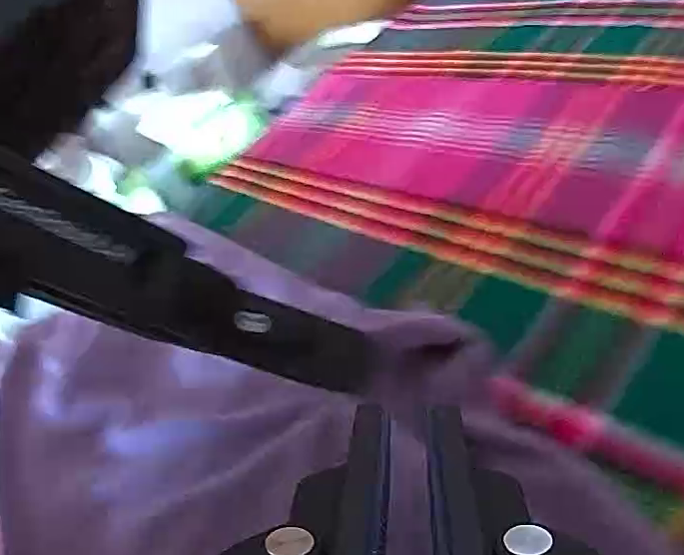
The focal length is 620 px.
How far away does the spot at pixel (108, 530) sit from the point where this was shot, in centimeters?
22 centimeters
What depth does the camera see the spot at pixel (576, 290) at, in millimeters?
208 millimeters
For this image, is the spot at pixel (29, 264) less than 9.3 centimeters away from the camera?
No
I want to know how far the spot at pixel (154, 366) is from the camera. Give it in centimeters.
28 centimeters
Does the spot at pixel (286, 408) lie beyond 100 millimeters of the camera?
Yes
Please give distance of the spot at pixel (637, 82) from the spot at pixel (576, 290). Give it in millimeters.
138 millimeters
